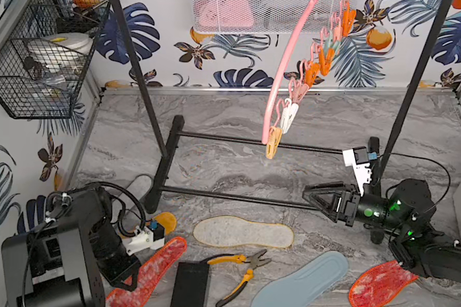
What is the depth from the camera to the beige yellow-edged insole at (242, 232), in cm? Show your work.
Edges: (192, 231), (293, 234)
Real size ≈ 24.5 cm
Apparent size = √((293 - 192)² + (234 - 231)²) = 101 px
Focal length ≈ 390 px
Depth = focal length × real size / apparent size = 390 × 24.5 / 101 = 94.6 cm
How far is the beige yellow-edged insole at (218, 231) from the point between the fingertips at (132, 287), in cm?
22.1
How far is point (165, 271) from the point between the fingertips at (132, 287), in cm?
7.5
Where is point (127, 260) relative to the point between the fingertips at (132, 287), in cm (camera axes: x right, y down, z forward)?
1.1, -8.0, -6.4
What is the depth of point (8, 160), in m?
0.852
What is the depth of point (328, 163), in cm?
107.0
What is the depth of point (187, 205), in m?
0.982
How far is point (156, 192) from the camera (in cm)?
98.7
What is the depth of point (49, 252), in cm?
49.8
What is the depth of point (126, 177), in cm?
104.3
